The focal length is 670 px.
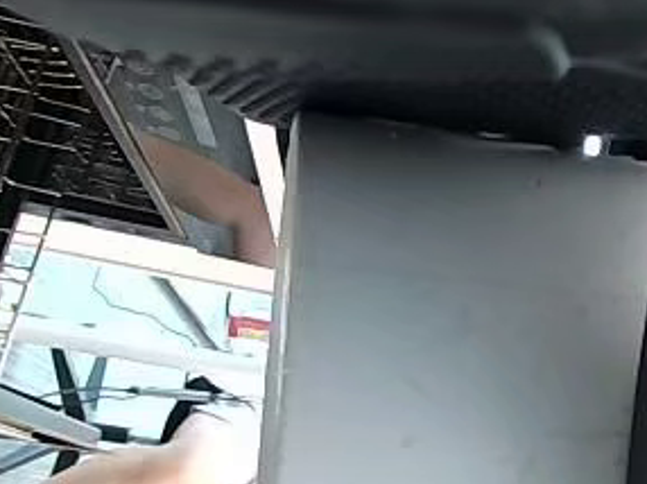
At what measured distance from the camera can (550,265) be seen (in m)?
0.075

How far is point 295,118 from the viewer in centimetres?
8.0

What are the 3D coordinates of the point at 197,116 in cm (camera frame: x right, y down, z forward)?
(-8.1, -8.5, 52.4)

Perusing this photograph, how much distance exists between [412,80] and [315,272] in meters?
0.024

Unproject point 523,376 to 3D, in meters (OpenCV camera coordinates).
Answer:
(0.023, 0.015, 0.074)

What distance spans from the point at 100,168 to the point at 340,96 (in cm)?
62.7

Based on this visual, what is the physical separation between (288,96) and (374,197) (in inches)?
0.53

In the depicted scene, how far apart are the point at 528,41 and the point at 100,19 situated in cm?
3.1

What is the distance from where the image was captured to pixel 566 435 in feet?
0.237

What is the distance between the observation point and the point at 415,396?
0.247 ft

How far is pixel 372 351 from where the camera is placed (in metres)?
0.076

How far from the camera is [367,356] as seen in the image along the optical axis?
0.076 meters

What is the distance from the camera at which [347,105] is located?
0.248ft

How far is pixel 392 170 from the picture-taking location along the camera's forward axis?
0.078 meters

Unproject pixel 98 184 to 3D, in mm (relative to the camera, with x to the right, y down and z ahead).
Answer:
(-195, -48, 700)

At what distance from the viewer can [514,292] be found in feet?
0.246

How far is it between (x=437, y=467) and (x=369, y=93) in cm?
4.1
